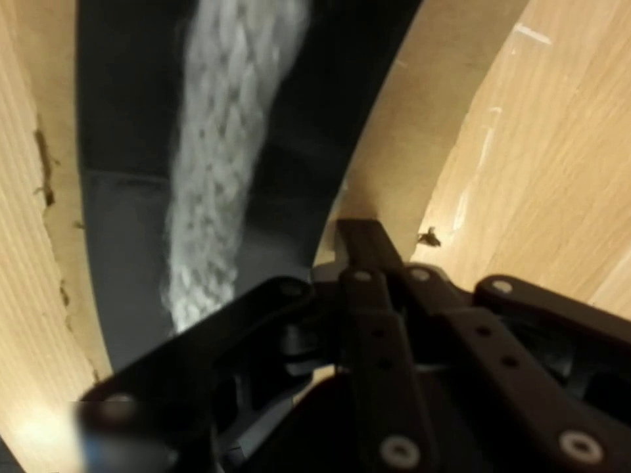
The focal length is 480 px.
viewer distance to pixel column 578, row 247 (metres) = 0.282
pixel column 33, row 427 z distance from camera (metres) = 0.308
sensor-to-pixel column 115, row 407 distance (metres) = 0.080
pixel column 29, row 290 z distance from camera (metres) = 0.228
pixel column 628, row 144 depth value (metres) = 0.237
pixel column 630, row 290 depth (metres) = 0.322
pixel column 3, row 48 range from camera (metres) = 0.155
